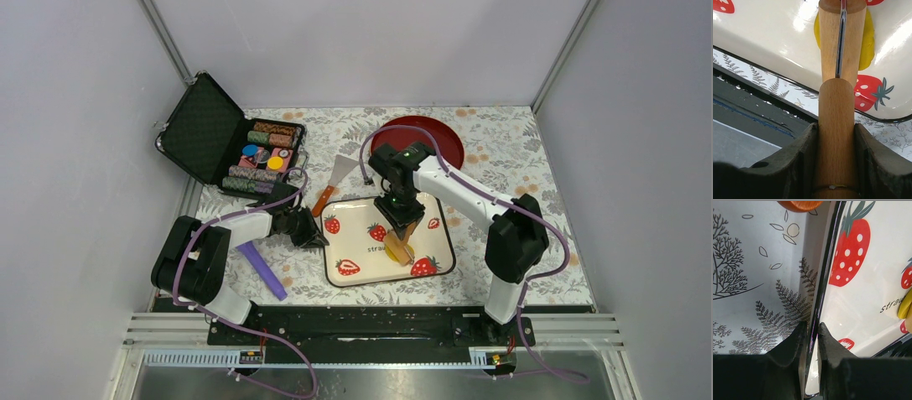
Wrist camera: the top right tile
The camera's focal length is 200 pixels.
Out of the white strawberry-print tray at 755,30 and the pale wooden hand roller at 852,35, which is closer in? the pale wooden hand roller
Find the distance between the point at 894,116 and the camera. approx. 0.285 meters
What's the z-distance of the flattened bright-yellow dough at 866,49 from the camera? approx. 0.208 meters
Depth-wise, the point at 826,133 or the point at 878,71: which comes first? the point at 826,133
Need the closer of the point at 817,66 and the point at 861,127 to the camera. the point at 861,127
